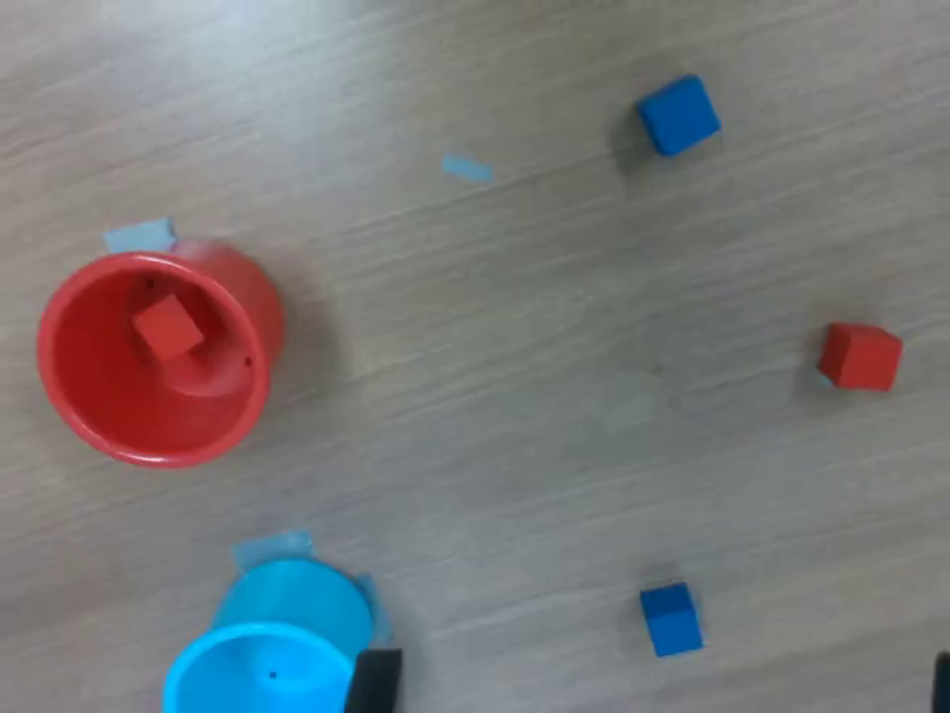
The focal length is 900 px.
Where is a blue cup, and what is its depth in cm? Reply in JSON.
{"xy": [291, 627], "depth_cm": 42.5}
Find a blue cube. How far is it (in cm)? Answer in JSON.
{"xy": [677, 115], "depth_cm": 39.3}
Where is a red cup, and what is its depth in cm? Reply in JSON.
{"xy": [159, 345], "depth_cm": 42.1}
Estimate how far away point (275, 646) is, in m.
0.507
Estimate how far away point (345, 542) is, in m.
0.492
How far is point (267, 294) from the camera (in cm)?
42.5
